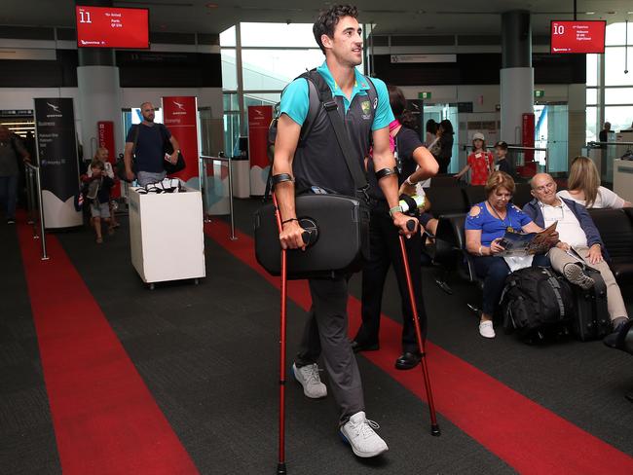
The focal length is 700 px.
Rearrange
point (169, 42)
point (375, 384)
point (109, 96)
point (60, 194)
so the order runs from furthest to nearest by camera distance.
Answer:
point (169, 42) > point (109, 96) > point (60, 194) > point (375, 384)

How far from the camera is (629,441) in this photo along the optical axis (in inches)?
122

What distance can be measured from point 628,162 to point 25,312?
6.17 meters

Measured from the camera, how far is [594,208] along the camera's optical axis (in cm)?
581

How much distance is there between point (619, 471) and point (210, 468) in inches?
65.2

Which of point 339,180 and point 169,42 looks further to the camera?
point 169,42

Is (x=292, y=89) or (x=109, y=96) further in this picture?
(x=109, y=96)

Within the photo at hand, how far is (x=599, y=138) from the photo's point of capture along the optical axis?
65.7 feet

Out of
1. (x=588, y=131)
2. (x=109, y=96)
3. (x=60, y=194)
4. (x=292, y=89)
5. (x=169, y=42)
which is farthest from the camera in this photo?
(x=588, y=131)

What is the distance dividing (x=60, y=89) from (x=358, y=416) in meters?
16.9

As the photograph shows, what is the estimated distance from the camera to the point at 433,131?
42.2ft

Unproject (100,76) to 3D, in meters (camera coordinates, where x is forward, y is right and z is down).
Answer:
(14.50, -4.45, -3.33)

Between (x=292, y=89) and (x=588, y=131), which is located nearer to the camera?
(x=292, y=89)

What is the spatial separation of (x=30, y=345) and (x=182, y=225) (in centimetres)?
202

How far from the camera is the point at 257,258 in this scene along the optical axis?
9.62 feet

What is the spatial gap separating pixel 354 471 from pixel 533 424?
97 centimetres

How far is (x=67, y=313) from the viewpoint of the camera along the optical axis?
570 centimetres

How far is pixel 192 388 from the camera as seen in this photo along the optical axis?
3.87 metres

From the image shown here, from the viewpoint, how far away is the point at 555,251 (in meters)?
4.84

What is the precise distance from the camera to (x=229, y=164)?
9.73m

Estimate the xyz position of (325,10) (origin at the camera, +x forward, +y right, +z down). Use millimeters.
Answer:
(3002, 40, -972)

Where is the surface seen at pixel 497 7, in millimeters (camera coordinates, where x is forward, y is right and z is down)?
(16250, 4181, -5330)

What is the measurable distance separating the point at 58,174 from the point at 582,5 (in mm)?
12681
